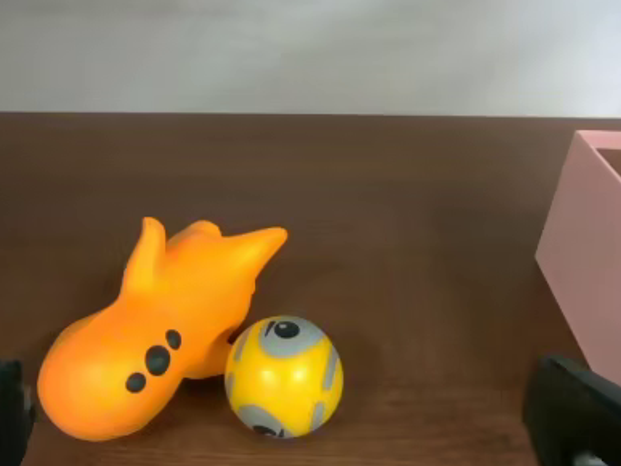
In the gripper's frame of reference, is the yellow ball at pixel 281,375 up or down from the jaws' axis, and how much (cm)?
10.2 down

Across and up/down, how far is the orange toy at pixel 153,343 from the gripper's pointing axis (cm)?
6.2 to the left / 10.0 down

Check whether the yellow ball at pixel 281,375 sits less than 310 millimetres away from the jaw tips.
Yes.

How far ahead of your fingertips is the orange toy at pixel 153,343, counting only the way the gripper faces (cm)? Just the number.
12.3

